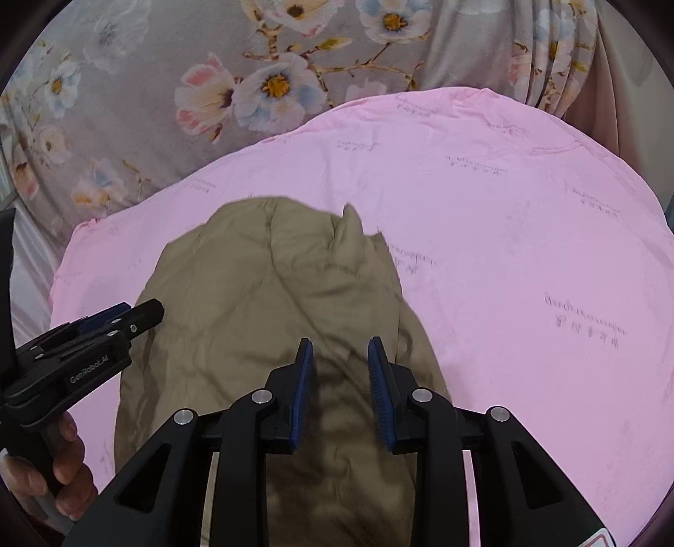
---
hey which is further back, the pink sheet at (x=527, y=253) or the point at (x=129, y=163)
the point at (x=129, y=163)
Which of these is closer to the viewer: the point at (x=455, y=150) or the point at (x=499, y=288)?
the point at (x=499, y=288)
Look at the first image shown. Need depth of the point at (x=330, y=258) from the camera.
about 16.4 centimeters
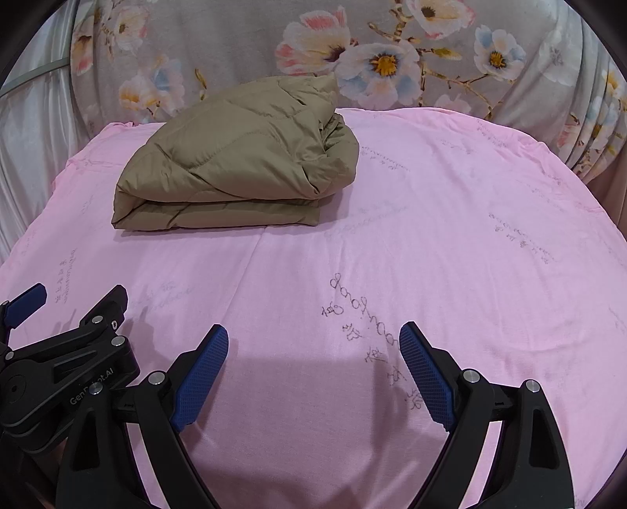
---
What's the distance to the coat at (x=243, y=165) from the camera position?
about 16.9 centimeters
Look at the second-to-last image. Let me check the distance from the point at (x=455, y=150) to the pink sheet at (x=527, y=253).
about 24.7 centimeters
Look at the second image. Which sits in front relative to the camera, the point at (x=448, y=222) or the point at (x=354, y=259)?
the point at (x=354, y=259)
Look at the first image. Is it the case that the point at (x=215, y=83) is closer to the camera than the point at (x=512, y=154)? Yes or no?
no
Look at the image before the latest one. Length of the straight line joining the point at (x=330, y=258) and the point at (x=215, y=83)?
about 56.0 centimeters
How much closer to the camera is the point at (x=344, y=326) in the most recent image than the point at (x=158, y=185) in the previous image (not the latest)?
44.5 centimeters
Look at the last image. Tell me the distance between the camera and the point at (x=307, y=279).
about 16.9 centimeters
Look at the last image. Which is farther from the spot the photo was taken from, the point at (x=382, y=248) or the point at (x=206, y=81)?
the point at (x=206, y=81)
